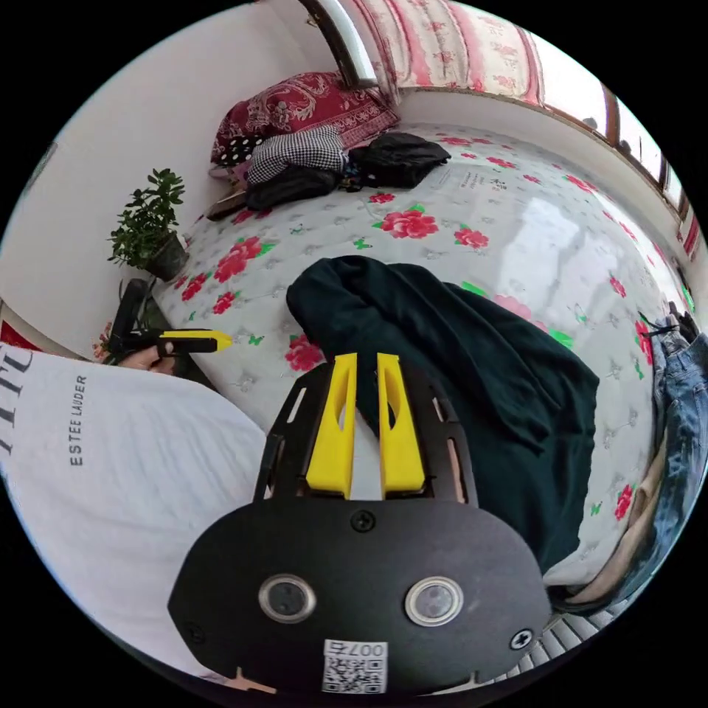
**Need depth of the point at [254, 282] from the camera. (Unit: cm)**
Around 56.6 cm

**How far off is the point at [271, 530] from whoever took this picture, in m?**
Around 0.042 m

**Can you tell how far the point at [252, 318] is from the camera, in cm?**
Around 51.0 cm

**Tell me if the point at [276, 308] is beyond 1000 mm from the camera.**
No

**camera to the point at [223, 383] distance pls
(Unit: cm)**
Around 45.7 cm

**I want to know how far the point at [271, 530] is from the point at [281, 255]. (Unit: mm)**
Around 695 mm

